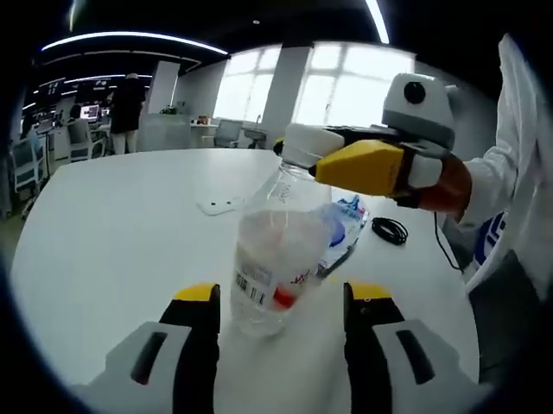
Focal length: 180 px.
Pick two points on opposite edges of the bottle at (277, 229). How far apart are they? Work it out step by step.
True size ≈ 5.2 cm
Edge pixels: (242, 217), (327, 246)
Size in pixels = √((327 - 242)² + (246 - 217)²) = 90 px
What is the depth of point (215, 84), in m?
3.74
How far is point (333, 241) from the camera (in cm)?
30.1
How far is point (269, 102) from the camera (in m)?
2.90
